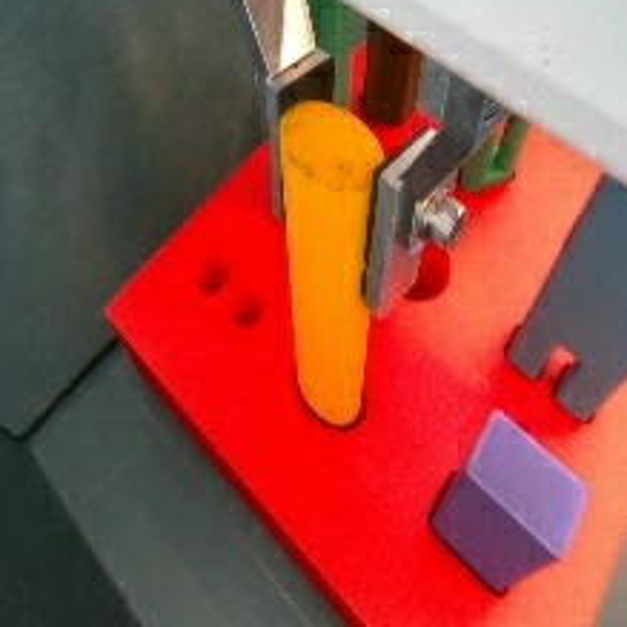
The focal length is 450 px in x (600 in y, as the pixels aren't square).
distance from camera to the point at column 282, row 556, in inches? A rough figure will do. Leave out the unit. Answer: 9
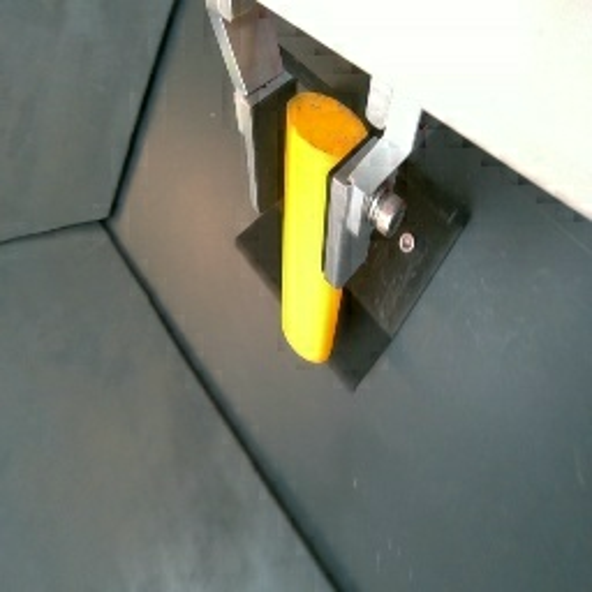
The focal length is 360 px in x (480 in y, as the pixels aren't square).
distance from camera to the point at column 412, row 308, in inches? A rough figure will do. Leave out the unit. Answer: 10
